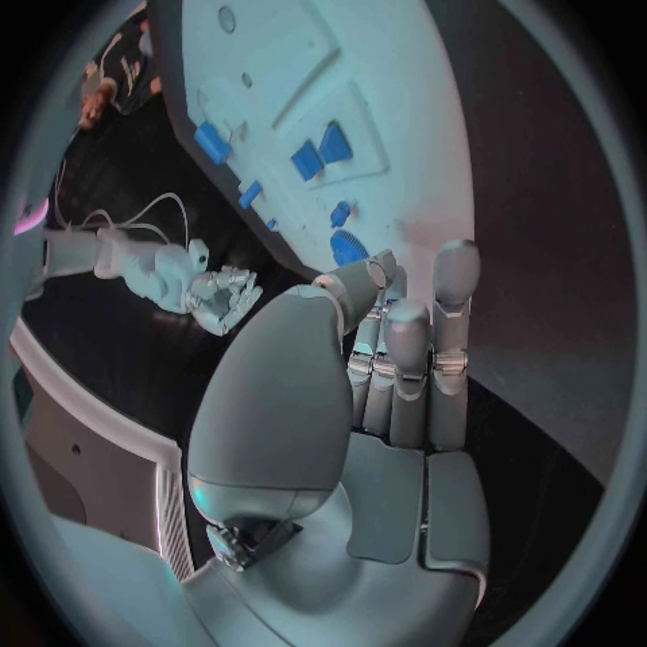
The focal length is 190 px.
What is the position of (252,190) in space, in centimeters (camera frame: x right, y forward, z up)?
(-10.7, 23.0, 15.5)

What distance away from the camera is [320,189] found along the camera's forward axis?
0.17 metres

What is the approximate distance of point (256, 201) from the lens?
31.2 cm

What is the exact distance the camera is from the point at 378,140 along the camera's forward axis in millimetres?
91

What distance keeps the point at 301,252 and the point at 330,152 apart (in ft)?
0.99

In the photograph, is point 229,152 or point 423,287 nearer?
point 423,287

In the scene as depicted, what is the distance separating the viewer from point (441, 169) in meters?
0.08

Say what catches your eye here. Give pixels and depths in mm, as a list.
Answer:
- knob (353, 245): 197 mm
- board (405, 150): 86 mm

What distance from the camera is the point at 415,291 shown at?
0.627ft

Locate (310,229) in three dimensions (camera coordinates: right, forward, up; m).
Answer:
(-0.024, 0.268, 0.115)

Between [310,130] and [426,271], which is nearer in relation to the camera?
[310,130]

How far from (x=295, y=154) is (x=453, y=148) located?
110 millimetres

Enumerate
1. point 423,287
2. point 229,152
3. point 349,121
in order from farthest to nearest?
point 229,152, point 423,287, point 349,121

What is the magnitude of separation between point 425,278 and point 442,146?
108mm

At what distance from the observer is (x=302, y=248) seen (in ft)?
1.20

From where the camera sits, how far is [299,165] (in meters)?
0.12

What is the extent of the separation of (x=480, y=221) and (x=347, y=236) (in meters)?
0.14

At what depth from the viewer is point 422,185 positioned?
96 mm
